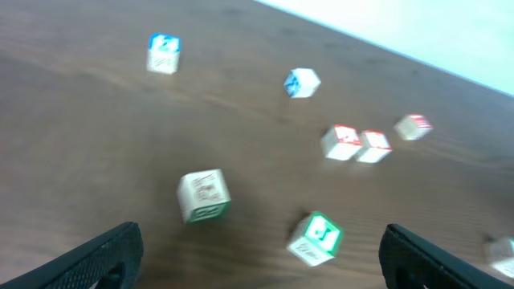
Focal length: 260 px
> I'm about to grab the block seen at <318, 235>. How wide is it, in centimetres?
3.9
